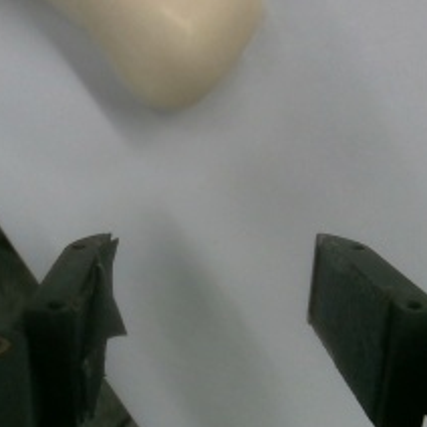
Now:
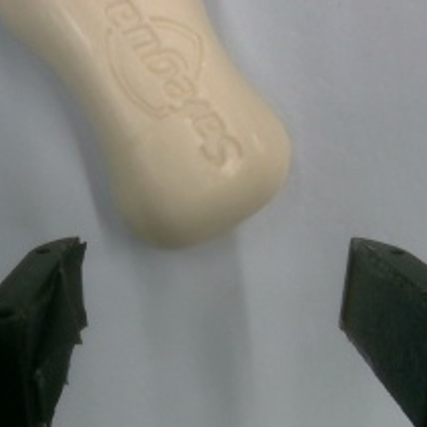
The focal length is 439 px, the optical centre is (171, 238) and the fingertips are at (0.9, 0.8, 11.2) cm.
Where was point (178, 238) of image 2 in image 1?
[177, 95]
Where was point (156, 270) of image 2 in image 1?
[163, 148]
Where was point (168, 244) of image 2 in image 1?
[167, 108]
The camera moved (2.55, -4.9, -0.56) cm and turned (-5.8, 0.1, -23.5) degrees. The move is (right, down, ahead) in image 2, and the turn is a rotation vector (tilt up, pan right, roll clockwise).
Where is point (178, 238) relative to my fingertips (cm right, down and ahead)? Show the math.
Same point in image 1: (177, 95)
Lens distortion: small
Corrected for the turn = (177, 95) rotated by (5.8, -0.1, 23.5) degrees = (244, 60)
Disparity in y = 60 - 238 = -178 px
Pixels from centre = 60 - 238 = -178 px
Depth = (focal length * move down - pixels from centre * move ahead) / disparity = (439 * (-4.9) - (-178) * (-0.56)) / (-178) = (-2151.1 - 99.68) / (-178) = -2250.78 / (-178) = 12.6 cm
Right of the camera = (x - centre x) * depth / focal length = (178 - 171) * 12.6 / 439 = 0.2 cm
Down from the camera = (y - centre y) * depth / focal length = (238 - 238) * 12.6 / 439 = 0.0 cm
From the fingertips = (right, down, depth) - fingertips = (0.2, 0.0, 12.6) - (0.9, 0.8, 11.2) = (-0.7, -0.8, 1.4) cm
Would the fingertips close on that exact spot? no
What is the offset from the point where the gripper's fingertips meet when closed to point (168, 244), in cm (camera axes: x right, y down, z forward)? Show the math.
Same point in image 1: (167, 108)
Lens distortion: small
Corrected for the turn = (167, 108) rotated by (5.8, -0.1, 23.5) degrees = (229, 69)
Disparity in y = 69 - 244 = -175 px
Pixels from centre = 69 - 238 = -169 px
Depth = (focal length * move down - pixels from centre * move ahead) / disparity = (439 * (-4.9) - (-169) * (-0.56)) / (-175) = (-2151.1 - 94.64) / (-175) = -2245.74 / (-175) = 12.8 cm
Right of the camera = (x - centre x) * depth / focal length = (168 - 171) * 12.8 / 439 = -0.1 cm
Down from the camera = (y - centre y) * depth / focal length = (244 - 238) * 12.8 / 439 = 0.2 cm
From the fingertips = (right, down, depth) - fingertips = (-0.1, 0.2, 12.8) - (0.9, 0.8, 11.2) = (-1.0, -0.6, 1.6) cm
Would the fingertips close on that exact spot? no
